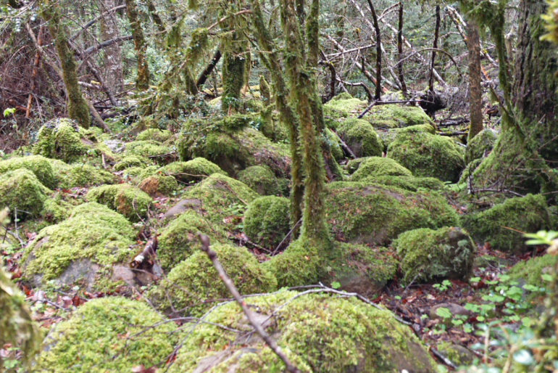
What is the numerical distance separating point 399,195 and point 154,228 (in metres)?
3.41

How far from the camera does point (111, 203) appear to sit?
18.2 feet

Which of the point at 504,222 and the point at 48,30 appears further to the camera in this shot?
the point at 48,30

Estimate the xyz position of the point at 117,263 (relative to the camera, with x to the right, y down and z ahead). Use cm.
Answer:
(-176, 84, 397)

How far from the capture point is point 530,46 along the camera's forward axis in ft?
15.7

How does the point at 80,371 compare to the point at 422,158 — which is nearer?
the point at 80,371

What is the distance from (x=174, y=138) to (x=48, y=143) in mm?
2675

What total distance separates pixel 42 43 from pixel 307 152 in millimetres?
10362

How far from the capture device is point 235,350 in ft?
7.55

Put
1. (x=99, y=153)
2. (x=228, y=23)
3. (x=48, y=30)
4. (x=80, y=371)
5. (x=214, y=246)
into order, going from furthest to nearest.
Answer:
(x=48, y=30) > (x=99, y=153) > (x=228, y=23) > (x=214, y=246) > (x=80, y=371)

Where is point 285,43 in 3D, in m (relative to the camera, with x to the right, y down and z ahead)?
(0.07, -1.43, 3.70)

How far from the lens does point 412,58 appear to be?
13.3 meters

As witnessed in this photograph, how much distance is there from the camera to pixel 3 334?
155 centimetres

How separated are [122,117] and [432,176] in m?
7.82

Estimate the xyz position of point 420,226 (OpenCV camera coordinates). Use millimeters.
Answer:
(1824, 509, 4723)

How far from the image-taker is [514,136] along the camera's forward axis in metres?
4.94

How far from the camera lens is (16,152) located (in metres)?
8.33

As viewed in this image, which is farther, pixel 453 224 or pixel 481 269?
pixel 453 224

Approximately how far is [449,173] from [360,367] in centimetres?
594

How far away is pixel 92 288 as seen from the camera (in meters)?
3.73

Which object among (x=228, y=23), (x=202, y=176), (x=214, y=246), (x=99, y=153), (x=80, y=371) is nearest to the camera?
(x=80, y=371)

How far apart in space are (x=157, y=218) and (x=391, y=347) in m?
3.79

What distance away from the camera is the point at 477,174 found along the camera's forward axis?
558 centimetres
